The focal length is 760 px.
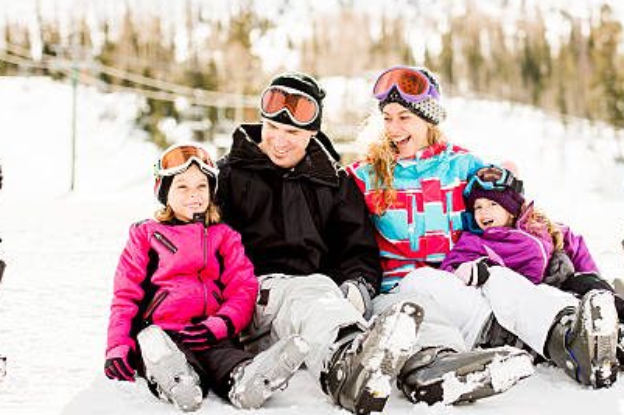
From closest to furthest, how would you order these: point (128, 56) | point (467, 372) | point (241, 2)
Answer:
point (467, 372), point (128, 56), point (241, 2)

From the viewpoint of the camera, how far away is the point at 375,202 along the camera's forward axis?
3031 millimetres

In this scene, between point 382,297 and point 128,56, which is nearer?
point 382,297

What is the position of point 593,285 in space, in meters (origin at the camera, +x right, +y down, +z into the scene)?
(1.04, 0.29, 2.79)

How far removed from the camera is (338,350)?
219 cm

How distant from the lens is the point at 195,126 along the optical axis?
83.5 ft

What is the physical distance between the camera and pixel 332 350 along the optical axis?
2220 millimetres

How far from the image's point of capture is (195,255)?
8.44ft

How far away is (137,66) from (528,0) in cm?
2842

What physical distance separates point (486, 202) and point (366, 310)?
25.1 inches

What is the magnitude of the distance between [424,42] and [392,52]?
62.4 inches

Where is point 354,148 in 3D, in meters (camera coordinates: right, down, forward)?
(0.18, -0.25, 3.24)

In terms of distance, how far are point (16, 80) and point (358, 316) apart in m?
26.9

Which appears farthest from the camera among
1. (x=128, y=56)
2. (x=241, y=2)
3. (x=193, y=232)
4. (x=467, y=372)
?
(x=241, y=2)

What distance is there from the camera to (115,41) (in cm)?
3046

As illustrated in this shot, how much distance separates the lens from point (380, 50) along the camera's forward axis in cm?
3265

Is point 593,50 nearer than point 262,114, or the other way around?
point 262,114

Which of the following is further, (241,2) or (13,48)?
(241,2)

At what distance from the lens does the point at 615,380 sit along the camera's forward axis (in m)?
2.32

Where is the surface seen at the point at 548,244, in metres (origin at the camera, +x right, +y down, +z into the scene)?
(0.90, 0.14, 2.87)

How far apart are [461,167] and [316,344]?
1.16 m

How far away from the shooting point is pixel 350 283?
106 inches

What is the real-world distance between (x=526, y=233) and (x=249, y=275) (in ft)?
3.47
